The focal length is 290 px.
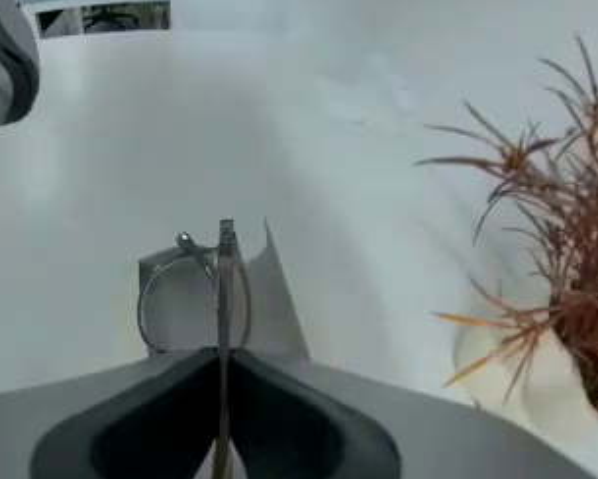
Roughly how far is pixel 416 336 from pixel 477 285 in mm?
86

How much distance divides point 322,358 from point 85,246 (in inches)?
7.22

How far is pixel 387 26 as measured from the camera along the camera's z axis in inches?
12.64

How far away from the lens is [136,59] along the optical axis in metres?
0.342

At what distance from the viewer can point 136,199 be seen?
0.214m

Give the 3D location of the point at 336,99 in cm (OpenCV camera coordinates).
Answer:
(5.7, -19.0, 38.5)

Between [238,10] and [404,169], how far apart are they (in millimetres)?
629

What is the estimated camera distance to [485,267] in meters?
0.271

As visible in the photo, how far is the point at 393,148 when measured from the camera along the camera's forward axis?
0.345m

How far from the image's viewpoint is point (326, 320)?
20.5 cm

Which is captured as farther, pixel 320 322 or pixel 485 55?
pixel 485 55

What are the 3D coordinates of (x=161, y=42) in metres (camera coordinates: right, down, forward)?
(-0.220, -0.332, 0.394)

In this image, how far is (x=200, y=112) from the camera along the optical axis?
300 millimetres

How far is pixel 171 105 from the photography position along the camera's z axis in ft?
0.971

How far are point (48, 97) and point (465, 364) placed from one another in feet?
1.637

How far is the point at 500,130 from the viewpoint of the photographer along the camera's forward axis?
0.815 feet

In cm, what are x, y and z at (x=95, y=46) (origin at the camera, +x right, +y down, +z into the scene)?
(-32.5, -31.8, 34.8)

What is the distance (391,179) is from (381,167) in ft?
0.059

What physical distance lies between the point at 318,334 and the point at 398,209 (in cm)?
15.0

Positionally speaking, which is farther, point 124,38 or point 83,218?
point 124,38

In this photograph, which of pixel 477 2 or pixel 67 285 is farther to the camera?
pixel 477 2

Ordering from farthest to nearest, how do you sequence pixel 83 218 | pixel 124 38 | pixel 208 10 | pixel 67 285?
pixel 208 10 > pixel 124 38 > pixel 83 218 > pixel 67 285

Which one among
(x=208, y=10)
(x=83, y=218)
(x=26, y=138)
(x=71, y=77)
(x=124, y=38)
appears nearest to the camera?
(x=83, y=218)
